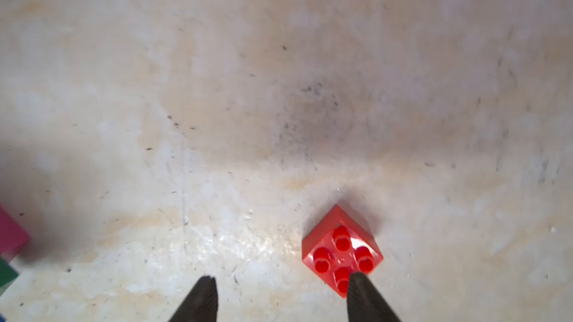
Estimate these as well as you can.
Taken left-right from the claw, the red block at 339,251 is located 32 mm right.
Along the gripper's pointing direction, the red block at 339,251 lies ahead of the fingertips by 45 mm.
